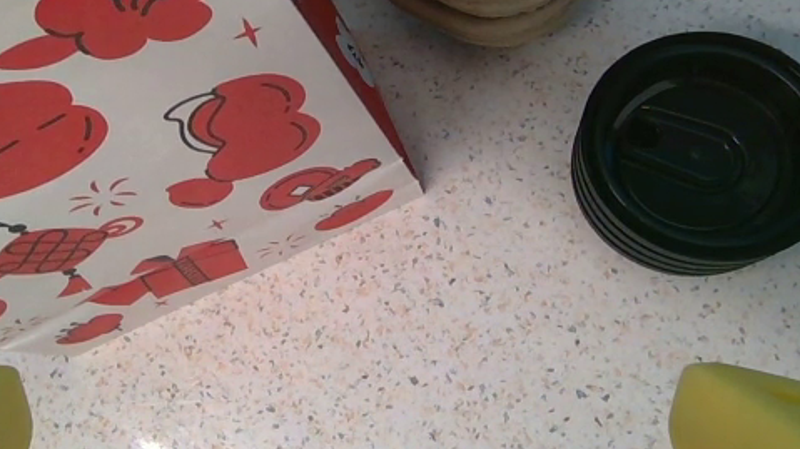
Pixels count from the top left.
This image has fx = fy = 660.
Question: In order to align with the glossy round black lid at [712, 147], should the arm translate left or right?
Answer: Right

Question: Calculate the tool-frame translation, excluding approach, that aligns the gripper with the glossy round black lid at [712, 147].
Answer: Right 5.6 inches and down 1.4 inches

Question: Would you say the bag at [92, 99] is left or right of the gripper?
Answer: Left

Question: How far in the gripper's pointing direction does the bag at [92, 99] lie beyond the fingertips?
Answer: 3.6 inches

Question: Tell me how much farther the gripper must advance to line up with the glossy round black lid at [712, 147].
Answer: 6.3 inches

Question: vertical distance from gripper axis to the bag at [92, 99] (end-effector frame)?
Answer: Up 0.4 inches

